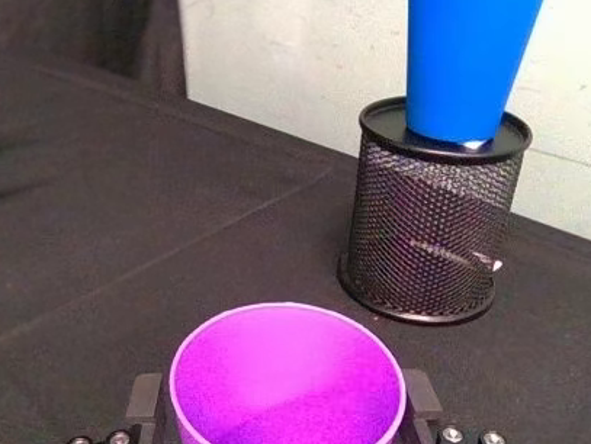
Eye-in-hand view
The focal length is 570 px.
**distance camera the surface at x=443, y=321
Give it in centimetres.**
31.0 centimetres

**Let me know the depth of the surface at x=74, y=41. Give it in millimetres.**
891 millimetres

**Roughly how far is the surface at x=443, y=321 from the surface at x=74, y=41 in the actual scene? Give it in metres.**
0.805 metres

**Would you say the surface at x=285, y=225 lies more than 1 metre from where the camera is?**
no

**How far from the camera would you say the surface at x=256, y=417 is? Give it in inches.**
7.9 inches

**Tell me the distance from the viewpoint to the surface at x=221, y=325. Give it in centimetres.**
17.7 centimetres

